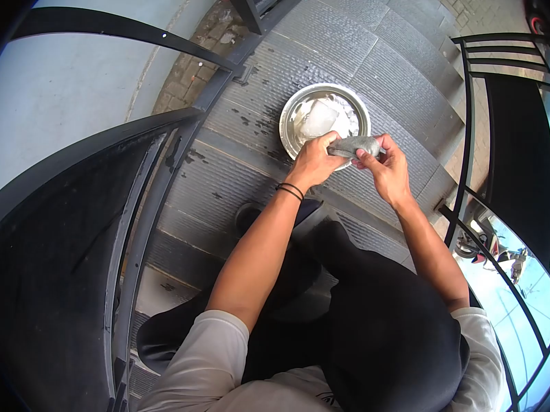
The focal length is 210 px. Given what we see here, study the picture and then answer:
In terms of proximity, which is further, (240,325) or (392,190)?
(392,190)

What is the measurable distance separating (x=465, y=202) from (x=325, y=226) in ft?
1.918

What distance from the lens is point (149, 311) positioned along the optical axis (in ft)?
1.846

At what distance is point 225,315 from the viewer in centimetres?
25.2

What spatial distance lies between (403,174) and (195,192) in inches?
17.99

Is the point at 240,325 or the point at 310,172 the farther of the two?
the point at 310,172

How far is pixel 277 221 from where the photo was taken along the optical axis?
32.9cm

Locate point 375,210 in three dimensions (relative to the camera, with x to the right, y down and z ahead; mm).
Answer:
(345, 14, 675)

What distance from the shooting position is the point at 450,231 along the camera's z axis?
0.551 meters

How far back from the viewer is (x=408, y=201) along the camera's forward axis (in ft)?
0.958

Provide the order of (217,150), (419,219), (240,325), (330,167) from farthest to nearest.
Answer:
(217,150)
(330,167)
(419,219)
(240,325)

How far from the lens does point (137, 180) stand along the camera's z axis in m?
0.267

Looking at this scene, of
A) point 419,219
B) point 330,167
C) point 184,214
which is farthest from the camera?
point 184,214

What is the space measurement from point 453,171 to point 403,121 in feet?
4.599

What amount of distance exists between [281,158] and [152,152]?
406mm

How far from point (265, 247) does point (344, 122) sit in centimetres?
41.1

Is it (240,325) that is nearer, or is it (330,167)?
(240,325)

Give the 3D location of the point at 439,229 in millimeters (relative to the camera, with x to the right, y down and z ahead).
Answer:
(1699, 239, 1703)

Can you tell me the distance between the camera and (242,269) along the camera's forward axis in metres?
0.294

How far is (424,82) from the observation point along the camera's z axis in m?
0.561

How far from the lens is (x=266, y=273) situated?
1.003 feet

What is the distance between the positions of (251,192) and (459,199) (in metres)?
0.722

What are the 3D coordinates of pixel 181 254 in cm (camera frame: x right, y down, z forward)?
(-26.4, 13.3, 54.4)
